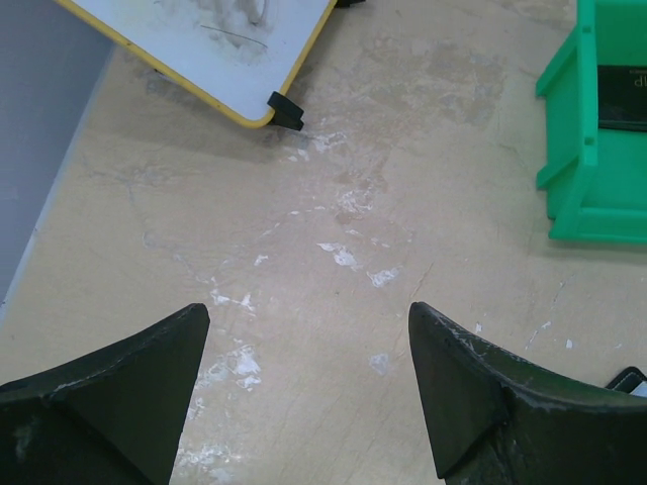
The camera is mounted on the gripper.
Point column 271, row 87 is 4 cm above the floor.
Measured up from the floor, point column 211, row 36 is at 7 cm.
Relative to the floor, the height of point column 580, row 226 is 4 cm.
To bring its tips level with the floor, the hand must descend 19 cm.
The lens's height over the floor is 34 cm.
